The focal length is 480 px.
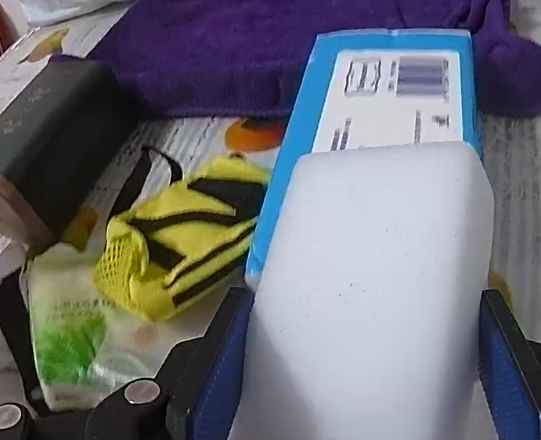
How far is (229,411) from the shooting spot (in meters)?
0.096

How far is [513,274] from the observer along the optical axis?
0.204 meters

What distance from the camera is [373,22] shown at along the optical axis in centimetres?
35.7

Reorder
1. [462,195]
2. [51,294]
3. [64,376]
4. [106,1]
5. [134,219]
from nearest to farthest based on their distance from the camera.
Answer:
[462,195] → [64,376] → [51,294] → [134,219] → [106,1]

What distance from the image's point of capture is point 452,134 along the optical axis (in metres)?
0.189

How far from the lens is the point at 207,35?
0.413 m

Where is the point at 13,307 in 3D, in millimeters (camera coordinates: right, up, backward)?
(-145, -50, -240)

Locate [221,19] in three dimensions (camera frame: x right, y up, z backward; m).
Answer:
(-0.051, 0.185, -0.426)

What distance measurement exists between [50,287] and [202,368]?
0.504ft

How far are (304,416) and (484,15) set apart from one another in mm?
312

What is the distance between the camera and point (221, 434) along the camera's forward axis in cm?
8.7

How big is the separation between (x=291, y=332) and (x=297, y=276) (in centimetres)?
1.4

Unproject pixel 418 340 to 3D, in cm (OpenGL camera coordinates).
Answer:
(3.0, -2.6, -9.7)

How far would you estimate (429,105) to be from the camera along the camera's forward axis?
0.203 metres

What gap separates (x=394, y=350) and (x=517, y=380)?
3.0 cm

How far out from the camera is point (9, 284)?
24.5 centimetres

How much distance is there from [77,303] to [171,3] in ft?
1.157

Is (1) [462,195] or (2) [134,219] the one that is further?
(2) [134,219]

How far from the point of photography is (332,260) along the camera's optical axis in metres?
0.114

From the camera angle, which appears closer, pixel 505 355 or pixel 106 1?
pixel 505 355

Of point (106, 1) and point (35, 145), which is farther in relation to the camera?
point (106, 1)

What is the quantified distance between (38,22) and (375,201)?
636mm

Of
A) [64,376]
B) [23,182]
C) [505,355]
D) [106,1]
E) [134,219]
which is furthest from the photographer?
[106,1]
